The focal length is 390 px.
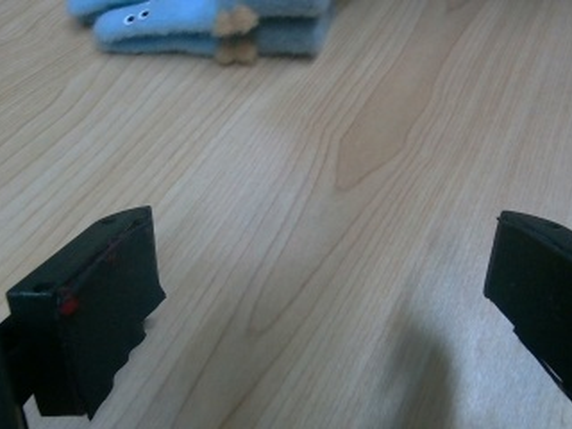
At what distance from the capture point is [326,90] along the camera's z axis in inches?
6.57

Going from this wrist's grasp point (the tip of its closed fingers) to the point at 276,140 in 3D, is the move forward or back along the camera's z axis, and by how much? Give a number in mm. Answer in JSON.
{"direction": "forward", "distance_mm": 39}

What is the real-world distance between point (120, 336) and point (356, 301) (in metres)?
0.068

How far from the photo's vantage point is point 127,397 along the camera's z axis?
0.104 metres

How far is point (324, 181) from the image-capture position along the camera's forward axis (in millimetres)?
141

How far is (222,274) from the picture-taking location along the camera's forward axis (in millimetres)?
123

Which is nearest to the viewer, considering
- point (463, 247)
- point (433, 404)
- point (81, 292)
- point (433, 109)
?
point (81, 292)

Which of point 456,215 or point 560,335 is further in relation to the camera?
point 456,215

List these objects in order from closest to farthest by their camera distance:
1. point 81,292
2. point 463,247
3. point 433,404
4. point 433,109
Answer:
point 81,292 → point 433,404 → point 463,247 → point 433,109

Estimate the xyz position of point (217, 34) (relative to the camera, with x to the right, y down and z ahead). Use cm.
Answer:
(-2.9, -7.7, 16.6)

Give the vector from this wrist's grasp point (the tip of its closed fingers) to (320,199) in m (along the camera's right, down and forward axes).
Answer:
(0.003, -0.013, 0.024)

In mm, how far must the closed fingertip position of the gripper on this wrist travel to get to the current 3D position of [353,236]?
20

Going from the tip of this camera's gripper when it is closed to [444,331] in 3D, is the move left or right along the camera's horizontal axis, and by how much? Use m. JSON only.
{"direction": "right", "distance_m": 0.036}

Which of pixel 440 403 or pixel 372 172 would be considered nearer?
pixel 440 403

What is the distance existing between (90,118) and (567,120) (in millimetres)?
195

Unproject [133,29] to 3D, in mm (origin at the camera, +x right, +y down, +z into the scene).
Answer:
(-68, -82, 172)

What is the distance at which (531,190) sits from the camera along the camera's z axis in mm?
138

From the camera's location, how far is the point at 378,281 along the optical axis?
0.121 metres

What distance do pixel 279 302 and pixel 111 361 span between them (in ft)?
0.175

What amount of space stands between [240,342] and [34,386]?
5.7 centimetres

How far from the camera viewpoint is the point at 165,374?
0.353 ft

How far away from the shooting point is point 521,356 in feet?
0.356

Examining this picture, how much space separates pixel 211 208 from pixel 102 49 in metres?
0.109

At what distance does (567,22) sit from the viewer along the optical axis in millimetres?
190

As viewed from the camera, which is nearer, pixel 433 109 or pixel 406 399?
pixel 406 399

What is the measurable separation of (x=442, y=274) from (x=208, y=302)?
73 mm

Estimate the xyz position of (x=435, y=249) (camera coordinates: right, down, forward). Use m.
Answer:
(0.049, 0.011, 0.126)
